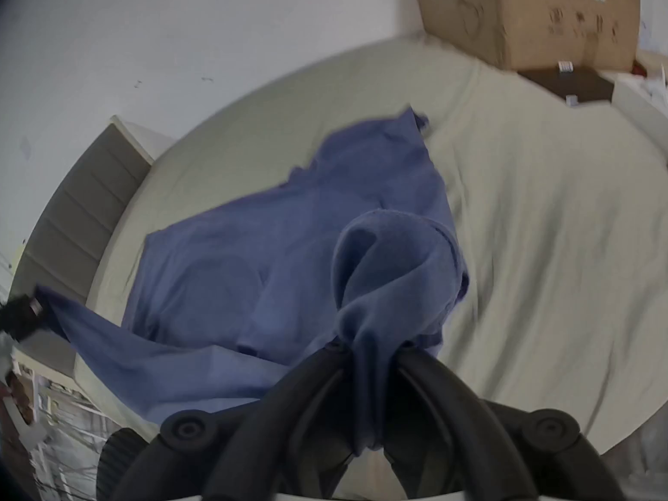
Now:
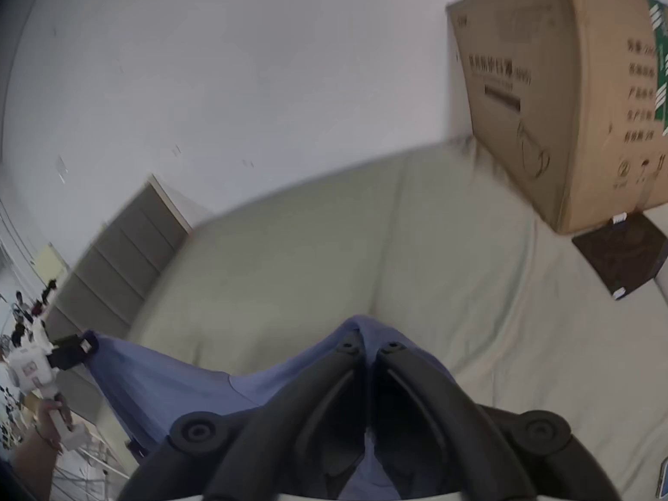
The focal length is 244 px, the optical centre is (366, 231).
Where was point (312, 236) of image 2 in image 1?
[269, 111]
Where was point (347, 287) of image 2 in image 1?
[302, 127]
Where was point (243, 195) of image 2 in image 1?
[204, 114]
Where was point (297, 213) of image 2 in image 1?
[255, 105]
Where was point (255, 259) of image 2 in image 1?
[215, 146]
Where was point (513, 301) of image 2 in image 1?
[462, 105]
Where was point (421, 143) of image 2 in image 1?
[374, 41]
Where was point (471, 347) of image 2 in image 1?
[426, 134]
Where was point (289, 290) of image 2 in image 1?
[246, 149]
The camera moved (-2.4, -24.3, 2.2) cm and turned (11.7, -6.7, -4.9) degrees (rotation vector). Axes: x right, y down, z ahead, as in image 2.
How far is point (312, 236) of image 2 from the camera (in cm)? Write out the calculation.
In image 1: (269, 111)
Lens distortion: too large to triangulate
Estimated depth ≈ 68.2 cm
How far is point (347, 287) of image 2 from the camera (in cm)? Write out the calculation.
In image 1: (302, 127)
Lens distortion: too large to triangulate
Estimated depth ≈ 50.1 cm
